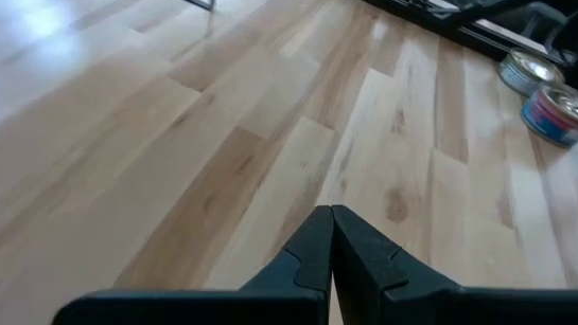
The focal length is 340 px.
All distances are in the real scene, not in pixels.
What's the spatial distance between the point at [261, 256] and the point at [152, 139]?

~126 millimetres

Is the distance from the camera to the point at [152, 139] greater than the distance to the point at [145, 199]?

Yes

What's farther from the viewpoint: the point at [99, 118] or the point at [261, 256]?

The point at [99, 118]

